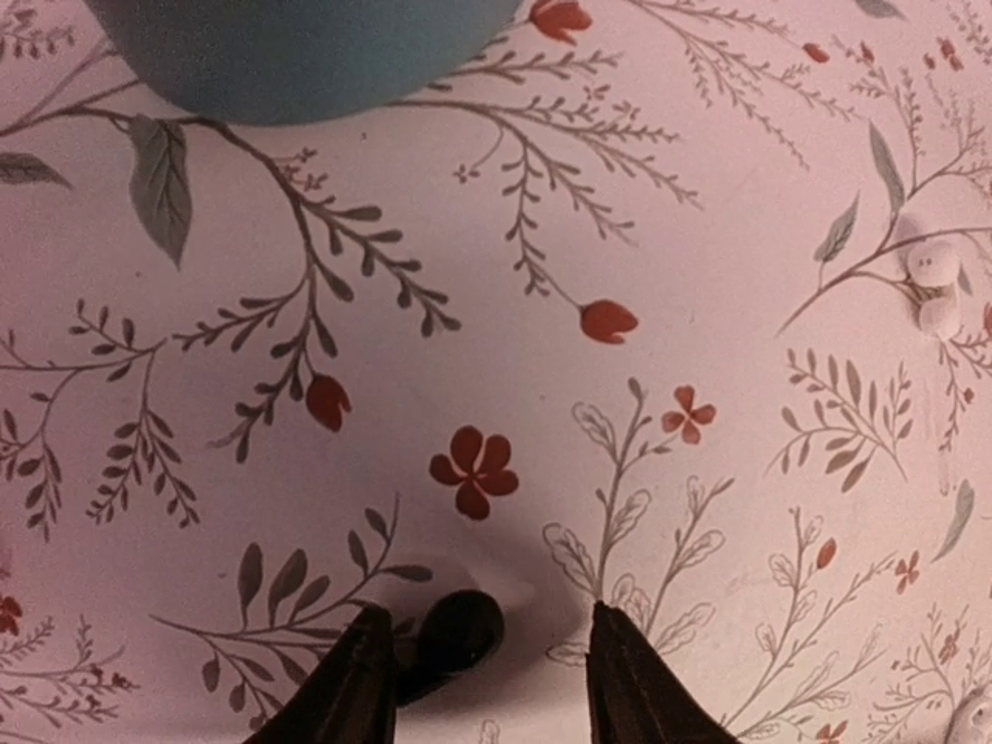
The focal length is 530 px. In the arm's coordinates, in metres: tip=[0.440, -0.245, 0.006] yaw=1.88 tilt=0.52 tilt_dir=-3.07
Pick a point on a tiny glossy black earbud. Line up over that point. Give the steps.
Tiny glossy black earbud: at (453, 636)
Spot straight below the gripper: (490, 624)
Offset right in the image ≈ -0.008 m
Offset up in the image ≈ -0.002 m
Image right, in the arm's axes = (cos(yaw), sin(yaw)) = (cos(1.88), sin(1.88)) = (-0.304, 0.953)
Image up, in the arm's axes = (-sin(yaw), cos(yaw)) = (-0.953, -0.304)
Move = offset right * image right + offset up * image up = -0.008 * (-0.304, 0.953) + (-0.002) * (-0.953, -0.304) = (0.004, -0.007) m
New position = tip + move = (0.440, -0.245) + (0.004, -0.007) = (0.444, -0.252) m
Length of the move = sqrt(0.004^2 + (-0.007)^2) = 0.008 m
Lined up already (within 0.02 m)? 0.008 < 0.02, so yes
